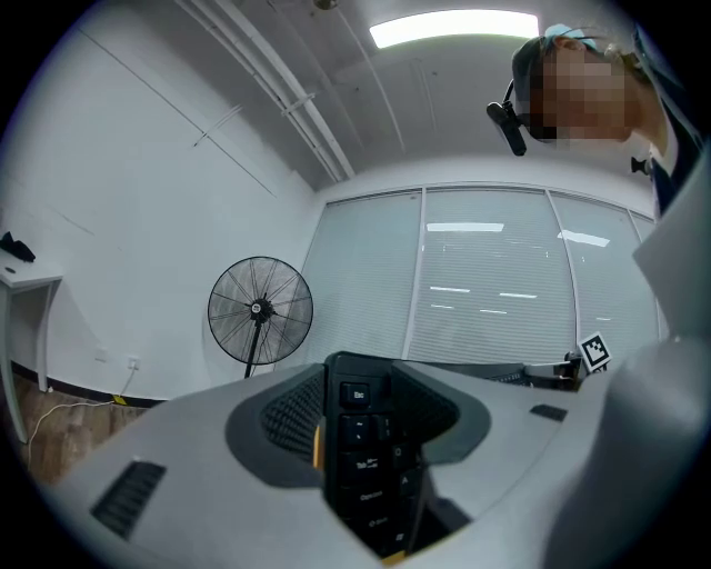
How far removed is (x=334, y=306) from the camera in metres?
1.267

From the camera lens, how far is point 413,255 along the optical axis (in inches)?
44.85

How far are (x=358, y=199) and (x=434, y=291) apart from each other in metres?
1.143

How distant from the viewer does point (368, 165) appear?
1652 mm

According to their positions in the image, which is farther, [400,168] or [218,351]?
[400,168]

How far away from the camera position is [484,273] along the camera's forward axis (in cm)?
89.9

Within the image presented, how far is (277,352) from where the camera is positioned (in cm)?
107.1

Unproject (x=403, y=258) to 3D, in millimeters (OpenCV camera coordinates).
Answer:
(335, -196, 1163)

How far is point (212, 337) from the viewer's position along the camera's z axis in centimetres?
96.2

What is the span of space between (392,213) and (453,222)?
49.4 centimetres

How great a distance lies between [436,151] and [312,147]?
123.4cm

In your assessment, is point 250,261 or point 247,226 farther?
point 247,226

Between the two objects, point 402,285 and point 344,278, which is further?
point 344,278

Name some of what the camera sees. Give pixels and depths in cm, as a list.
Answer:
- standing fan [260,309]: 104.4 cm

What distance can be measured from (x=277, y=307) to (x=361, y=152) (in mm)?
2058

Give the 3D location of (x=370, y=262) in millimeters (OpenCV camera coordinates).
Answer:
(103, -174, 1262)

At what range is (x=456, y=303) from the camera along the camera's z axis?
92.8 centimetres

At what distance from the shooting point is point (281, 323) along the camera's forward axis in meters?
1.134
